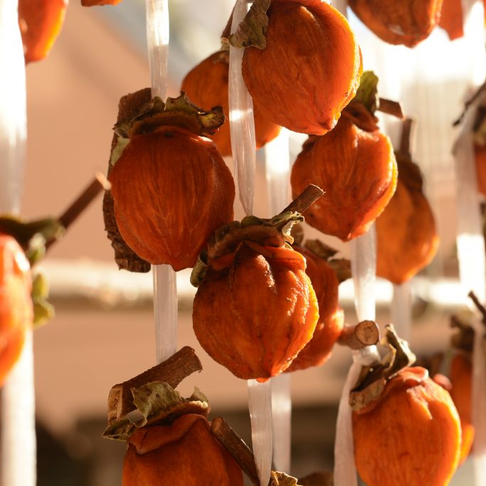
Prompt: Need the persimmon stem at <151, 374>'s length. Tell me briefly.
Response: It's about 1.8 in long.

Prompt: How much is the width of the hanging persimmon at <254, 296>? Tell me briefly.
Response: I'd estimate 2.0 in.

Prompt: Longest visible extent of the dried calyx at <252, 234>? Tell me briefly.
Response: It's about 2.7 in long.

